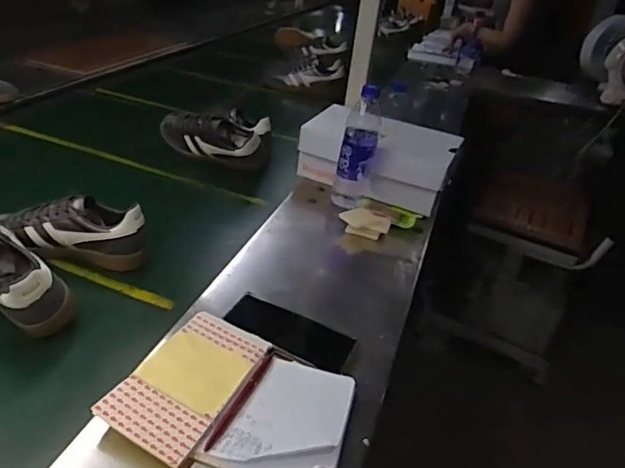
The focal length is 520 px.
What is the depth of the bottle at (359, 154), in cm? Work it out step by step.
Endpoints: (372, 84), (345, 209)
Physical size ≈ 23.2 cm
Size in pixels = sqrt((372 - 345)^2 + (209 - 84)^2) = 128 px
Distance = focal length * physical size / size in pixels = 520 * 23.2 / 128 = 94.2 cm
